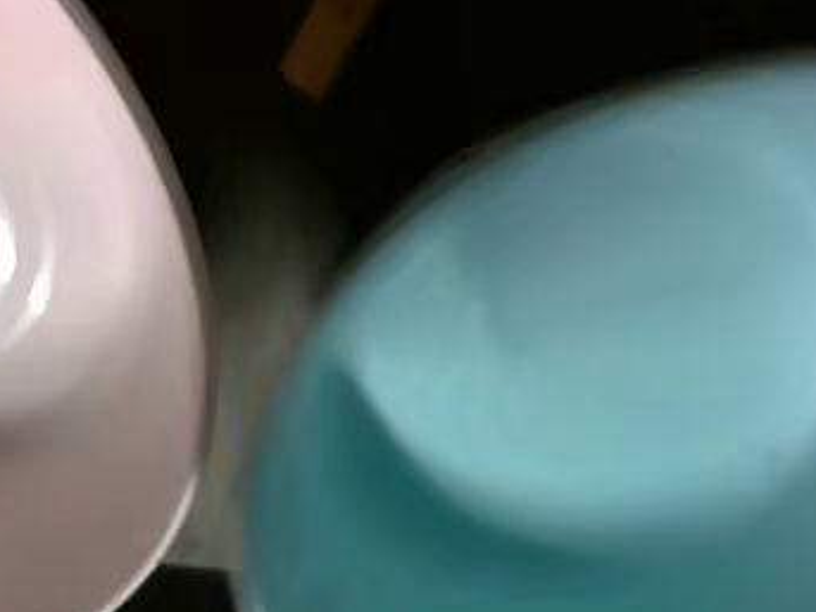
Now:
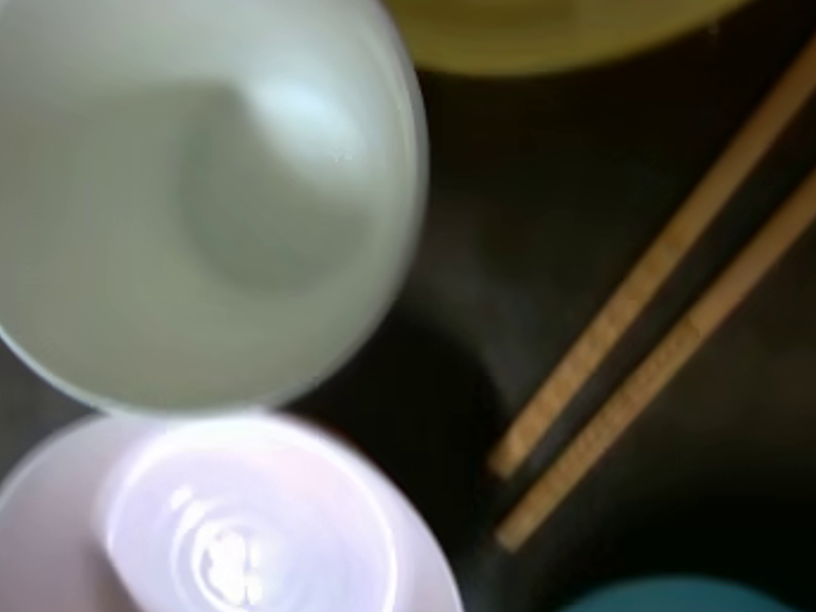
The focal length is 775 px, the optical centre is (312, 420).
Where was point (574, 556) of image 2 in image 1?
[428, 94]
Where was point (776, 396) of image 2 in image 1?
out of view
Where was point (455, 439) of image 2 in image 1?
out of view
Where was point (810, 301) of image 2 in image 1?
out of view
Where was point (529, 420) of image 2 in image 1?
out of view
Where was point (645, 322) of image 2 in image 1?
out of view
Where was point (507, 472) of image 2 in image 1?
out of view
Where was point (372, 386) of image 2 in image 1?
out of view
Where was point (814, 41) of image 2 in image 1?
out of view
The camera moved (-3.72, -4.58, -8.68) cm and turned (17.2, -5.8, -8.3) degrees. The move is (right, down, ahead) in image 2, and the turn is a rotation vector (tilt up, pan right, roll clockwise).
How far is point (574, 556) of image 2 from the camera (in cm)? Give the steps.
Match in image 1: (428, 94)
Lens distortion: small
Corrected for the turn = (428, 94) rotated by (-17.2, 5.8, 8.3) degrees = (526, 363)
Shift in y = 363 - 556 = -193 px
Pixels from centre = 363 - 420 = -57 px
Depth = (focal length × move down - pixels from centre × move ahead) / shift = (775 × (-4.58) - (-57) × (-8.68)) / (-193) = (-3549.5 - 494.76) / (-193) = -4044.26 / (-193) = 21.0 cm
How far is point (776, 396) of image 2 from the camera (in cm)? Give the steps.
Match in image 1: out of view, so can't triangulate
Estimated depth ≈ 19.2 cm
